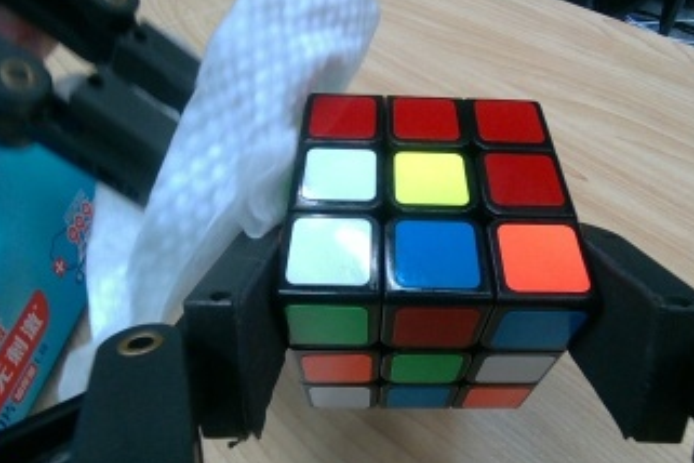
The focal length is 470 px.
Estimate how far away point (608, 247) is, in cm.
7.9
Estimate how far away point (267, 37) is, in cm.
10.2
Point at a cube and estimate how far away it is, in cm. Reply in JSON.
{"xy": [437, 243], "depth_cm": 7.6}
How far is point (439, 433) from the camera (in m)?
0.165
